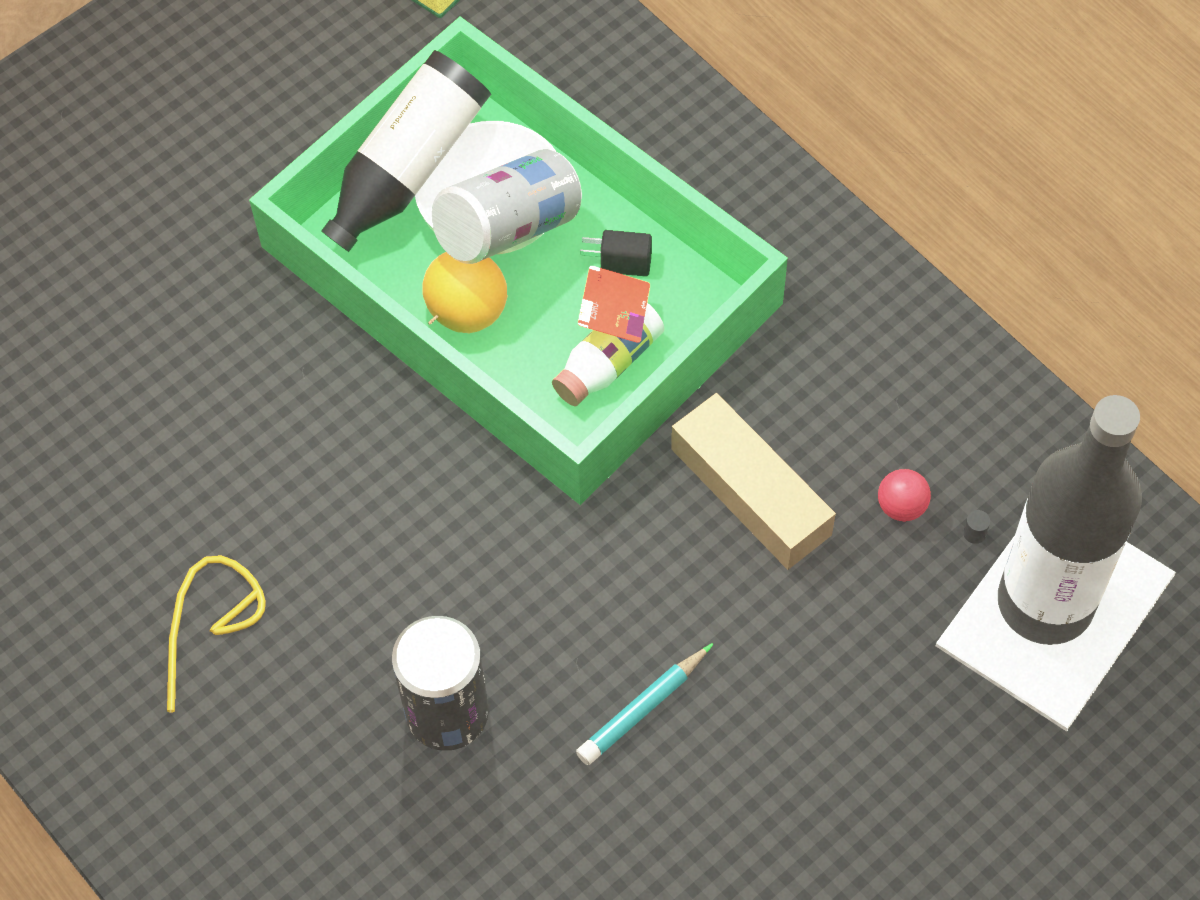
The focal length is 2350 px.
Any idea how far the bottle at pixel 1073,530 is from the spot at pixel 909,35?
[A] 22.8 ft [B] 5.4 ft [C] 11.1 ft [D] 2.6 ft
B
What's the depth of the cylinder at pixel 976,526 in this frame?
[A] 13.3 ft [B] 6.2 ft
B
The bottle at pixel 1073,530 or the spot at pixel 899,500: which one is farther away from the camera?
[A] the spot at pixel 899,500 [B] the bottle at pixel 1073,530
A
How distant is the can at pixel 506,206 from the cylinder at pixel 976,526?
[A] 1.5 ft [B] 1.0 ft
A
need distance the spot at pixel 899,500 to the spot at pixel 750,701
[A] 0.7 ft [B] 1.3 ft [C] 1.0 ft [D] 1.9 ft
A
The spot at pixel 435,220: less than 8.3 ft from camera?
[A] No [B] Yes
B
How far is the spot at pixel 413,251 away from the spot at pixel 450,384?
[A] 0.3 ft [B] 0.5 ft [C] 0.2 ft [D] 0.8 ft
B
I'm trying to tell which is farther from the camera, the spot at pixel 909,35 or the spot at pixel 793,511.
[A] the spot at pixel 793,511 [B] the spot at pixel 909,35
B
